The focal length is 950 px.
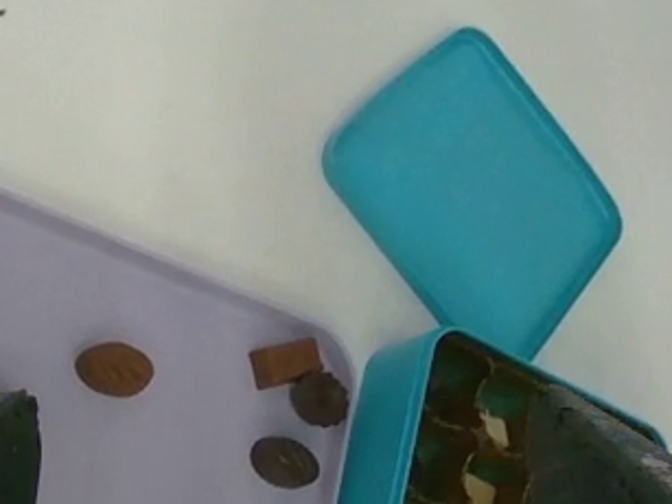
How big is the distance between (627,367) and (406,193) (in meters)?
0.20

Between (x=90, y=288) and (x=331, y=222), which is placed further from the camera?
(x=331, y=222)

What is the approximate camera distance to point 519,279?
616mm

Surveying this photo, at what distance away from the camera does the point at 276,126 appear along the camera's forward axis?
55.1 cm

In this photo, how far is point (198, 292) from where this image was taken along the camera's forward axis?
1.597ft

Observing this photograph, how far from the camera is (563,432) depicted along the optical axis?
0.419 feet

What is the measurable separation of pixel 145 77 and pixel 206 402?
179mm

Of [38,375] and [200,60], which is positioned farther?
[200,60]

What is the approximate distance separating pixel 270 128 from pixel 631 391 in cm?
30.6

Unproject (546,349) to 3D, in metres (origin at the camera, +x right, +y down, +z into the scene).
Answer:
(0.134, 0.063, 0.613)

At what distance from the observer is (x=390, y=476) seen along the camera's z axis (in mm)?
463

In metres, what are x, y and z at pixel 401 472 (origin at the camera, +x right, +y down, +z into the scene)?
(0.031, 0.107, 0.459)

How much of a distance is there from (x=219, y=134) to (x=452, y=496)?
232 mm

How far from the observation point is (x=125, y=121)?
497mm

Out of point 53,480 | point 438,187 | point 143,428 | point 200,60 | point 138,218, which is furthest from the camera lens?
point 438,187

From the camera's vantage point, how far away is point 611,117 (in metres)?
0.73

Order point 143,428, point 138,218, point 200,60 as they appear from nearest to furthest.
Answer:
point 143,428 < point 138,218 < point 200,60

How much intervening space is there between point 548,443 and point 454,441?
0.38m

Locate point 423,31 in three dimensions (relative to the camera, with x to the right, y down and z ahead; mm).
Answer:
(57, -147, 642)

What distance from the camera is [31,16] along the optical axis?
48.7 cm

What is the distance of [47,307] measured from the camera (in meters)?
0.44

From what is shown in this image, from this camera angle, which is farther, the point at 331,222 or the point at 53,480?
the point at 331,222

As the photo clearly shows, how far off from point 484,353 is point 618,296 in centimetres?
19.4
